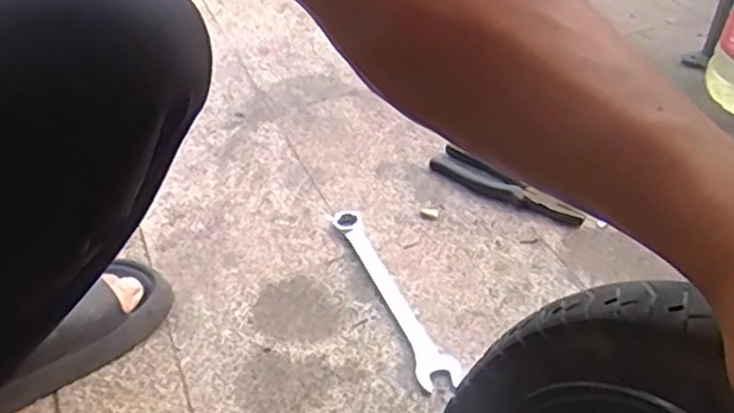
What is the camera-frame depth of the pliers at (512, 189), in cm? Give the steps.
Opposite edges: (436, 154), (579, 226)
Physical size parallel to the image plane ≈ 19.1 cm
Size in the image = √((579 - 436)² + (226 - 154)²) = 160 px
Focal length ≈ 670 px
Distance = focal length · physical size / size in the image = 670 · 19.1 / 160 = 80.0 cm
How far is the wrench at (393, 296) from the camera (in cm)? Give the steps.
Opposite edges: (334, 214), (451, 386)
Physical size parallel to the image plane ≈ 21.4 cm
Size in the image = √((451 - 334)² + (386 - 214)²) = 208 px
Distance = focal length · physical size / size in the image = 670 · 21.4 / 208 = 68.9 cm
